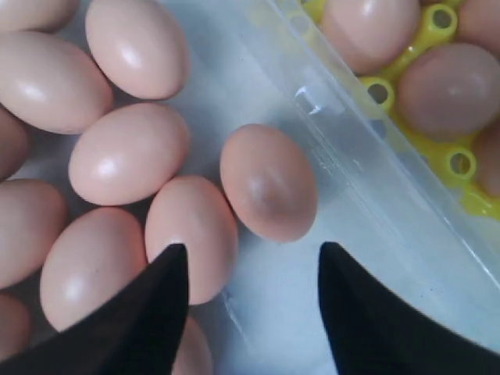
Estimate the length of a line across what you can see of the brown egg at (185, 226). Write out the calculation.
Actual size ≈ 4.7 cm
Edge pixels: (156, 196), (231, 274)
Apparent size = √((231 - 156)² + (274 - 196)²) = 108 px
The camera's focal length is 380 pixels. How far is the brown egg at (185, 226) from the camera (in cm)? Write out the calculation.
Depth = focal length × actual size / apparent size = 380 × 4.7 / 108 = 16.5 cm
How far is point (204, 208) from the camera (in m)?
0.162
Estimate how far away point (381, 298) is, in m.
0.084
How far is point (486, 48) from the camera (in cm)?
17.2
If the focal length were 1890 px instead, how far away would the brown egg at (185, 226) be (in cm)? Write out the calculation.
Depth = focal length × actual size / apparent size = 1890 × 4.7 / 108 = 82.2 cm
